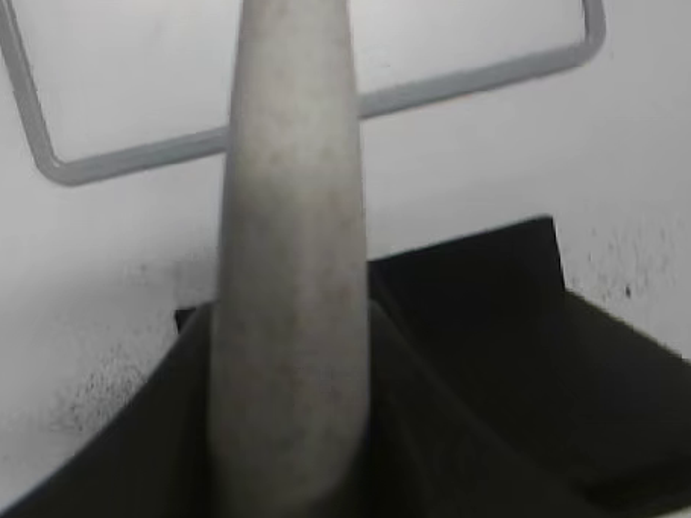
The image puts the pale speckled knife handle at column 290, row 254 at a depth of 85 millimeters.
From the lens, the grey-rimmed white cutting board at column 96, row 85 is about 264 millimeters away.
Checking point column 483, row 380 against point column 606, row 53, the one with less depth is point column 483, row 380.
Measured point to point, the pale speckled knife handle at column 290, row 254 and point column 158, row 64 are 203 millimeters apart.
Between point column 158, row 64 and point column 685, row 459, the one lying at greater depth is point column 158, row 64.
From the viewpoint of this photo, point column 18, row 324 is 285 millimeters away.
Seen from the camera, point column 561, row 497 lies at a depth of 73 millimeters.
